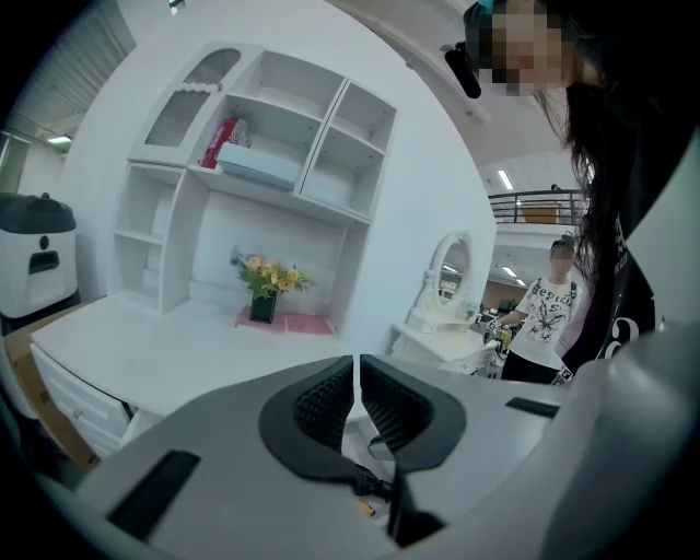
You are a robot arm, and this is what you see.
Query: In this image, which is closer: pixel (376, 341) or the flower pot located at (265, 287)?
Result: the flower pot located at (265, 287)
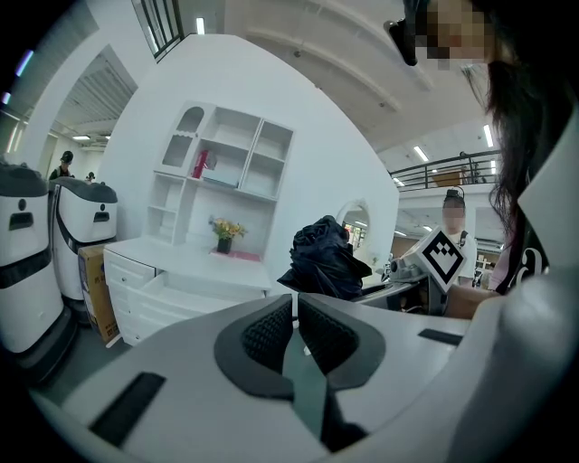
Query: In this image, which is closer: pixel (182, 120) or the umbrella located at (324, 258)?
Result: the umbrella located at (324, 258)
